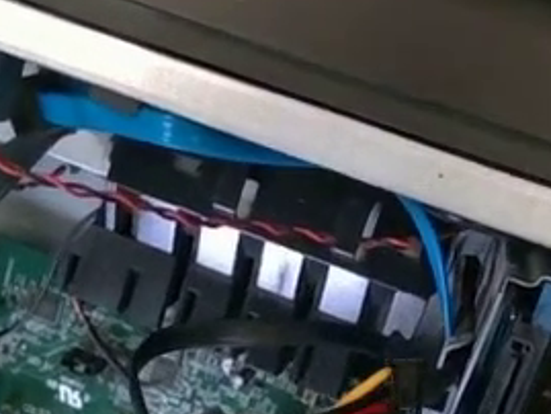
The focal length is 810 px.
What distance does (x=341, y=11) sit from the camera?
15.7 cm

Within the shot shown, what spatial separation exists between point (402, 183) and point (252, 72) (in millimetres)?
37

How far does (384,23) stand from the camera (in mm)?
155

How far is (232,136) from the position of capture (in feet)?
0.581

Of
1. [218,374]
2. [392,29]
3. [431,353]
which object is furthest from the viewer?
[218,374]

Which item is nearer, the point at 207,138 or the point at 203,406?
the point at 207,138

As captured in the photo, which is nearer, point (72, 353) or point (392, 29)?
point (392, 29)

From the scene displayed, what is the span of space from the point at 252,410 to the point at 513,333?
186 mm

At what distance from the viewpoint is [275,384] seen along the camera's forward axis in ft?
1.096

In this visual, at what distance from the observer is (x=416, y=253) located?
0.745 feet

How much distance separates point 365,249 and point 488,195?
78mm

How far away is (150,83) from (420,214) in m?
0.079

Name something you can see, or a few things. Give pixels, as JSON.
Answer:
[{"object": "flat blue cable", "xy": [162, 130]}]

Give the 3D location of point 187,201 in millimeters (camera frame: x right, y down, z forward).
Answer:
(-26, -1, 244)

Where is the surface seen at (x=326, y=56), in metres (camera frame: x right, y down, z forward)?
(0.010, -0.029, 0.158)

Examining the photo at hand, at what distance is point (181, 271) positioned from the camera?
0.261 meters

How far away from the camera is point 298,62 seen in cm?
16.1

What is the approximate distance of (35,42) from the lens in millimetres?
177
